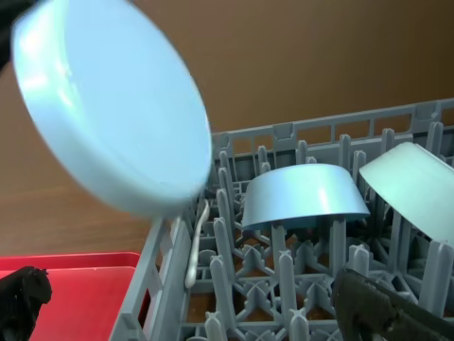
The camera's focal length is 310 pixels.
**quick check: the white spoon at [198, 241] left or right of the tool tip
1: left
2: right**
2

**How far in front of the tool tip does the white spoon at [198, 241] sit along the approach axis, ignoring sideways offset?
1: 216 mm
2: 125 mm
3: 374 mm
4: 72 mm**
1

